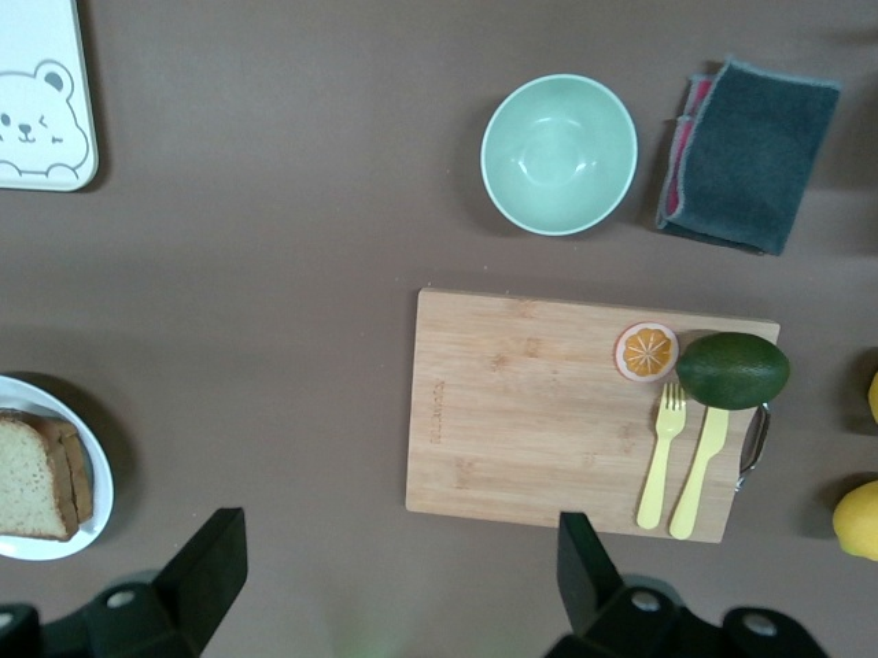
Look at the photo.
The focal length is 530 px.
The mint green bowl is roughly 120 millimeters across.
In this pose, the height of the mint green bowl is 48 millimeters.
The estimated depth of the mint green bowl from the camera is 455 millimeters.
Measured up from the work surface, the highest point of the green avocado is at 76 millimeters.
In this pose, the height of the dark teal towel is 42 millimeters.
